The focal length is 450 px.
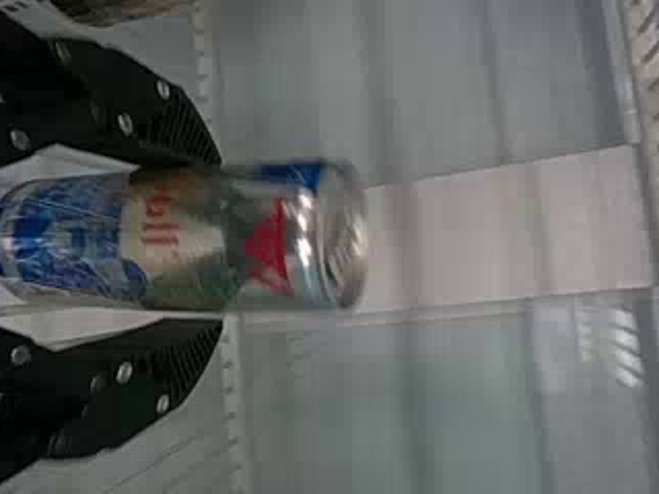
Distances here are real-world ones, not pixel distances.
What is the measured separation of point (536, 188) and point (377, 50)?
0.485 ft

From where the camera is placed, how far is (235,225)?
0.147 m

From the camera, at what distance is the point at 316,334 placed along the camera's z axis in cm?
32.1

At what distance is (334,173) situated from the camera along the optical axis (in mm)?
152

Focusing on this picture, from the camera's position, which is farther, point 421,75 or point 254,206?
point 421,75

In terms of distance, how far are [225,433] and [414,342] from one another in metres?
0.144

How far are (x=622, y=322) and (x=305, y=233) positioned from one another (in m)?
0.224

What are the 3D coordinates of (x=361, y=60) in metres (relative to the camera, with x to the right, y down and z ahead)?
(0.023, -0.134, 0.318)

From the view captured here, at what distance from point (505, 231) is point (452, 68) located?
0.118 meters

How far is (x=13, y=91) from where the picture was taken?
120 millimetres

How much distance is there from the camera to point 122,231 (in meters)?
0.155

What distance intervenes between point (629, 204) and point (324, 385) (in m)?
0.228

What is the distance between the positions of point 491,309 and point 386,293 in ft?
0.225

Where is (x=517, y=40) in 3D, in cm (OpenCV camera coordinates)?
(12.3, -13.6, 28.1)

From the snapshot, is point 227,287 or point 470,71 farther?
point 470,71

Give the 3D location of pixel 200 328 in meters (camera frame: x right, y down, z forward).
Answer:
(-0.046, 0.030, 0.167)

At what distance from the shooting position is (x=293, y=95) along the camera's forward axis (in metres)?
0.334

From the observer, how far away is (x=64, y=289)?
0.168 metres

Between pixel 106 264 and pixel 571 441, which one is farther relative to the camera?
pixel 571 441

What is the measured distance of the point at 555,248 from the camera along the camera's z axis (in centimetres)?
25.7

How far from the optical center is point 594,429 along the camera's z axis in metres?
0.261
